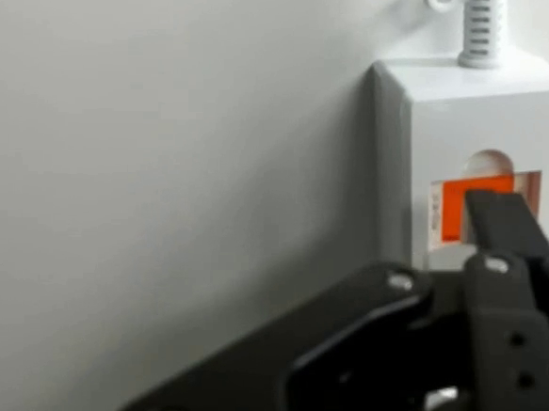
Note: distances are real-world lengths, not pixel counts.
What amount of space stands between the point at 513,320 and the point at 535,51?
13.8 cm

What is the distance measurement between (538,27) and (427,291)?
0.13 metres

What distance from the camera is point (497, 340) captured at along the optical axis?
95mm

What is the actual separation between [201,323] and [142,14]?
10.6 cm

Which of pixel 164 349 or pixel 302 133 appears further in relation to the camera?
pixel 164 349

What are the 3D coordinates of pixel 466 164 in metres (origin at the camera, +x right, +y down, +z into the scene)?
(0.053, -0.011, 0.184)

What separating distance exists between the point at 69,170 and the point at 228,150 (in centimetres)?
4.8

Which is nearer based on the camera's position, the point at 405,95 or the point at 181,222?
the point at 405,95

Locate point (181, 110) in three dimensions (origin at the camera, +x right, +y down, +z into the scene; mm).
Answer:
(-28, -29, 214)

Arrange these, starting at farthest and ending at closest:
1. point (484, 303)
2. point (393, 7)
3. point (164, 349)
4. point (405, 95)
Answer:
1. point (164, 349)
2. point (393, 7)
3. point (405, 95)
4. point (484, 303)

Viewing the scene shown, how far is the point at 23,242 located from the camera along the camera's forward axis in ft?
0.75

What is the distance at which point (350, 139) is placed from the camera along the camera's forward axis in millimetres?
221

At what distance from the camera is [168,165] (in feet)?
0.72

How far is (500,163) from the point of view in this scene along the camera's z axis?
0.19m

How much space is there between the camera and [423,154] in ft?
0.59

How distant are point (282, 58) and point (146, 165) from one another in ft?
0.17

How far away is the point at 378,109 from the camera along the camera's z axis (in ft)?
0.69

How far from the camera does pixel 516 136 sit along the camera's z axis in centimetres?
18.0

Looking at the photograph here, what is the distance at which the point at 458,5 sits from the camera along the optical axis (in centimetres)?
18.6

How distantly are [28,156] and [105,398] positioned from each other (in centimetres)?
9.3

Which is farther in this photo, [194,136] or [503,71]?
[194,136]

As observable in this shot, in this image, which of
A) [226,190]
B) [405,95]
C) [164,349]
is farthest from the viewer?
[164,349]

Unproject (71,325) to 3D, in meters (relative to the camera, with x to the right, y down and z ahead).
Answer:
(-0.066, 0.039, 0.244)
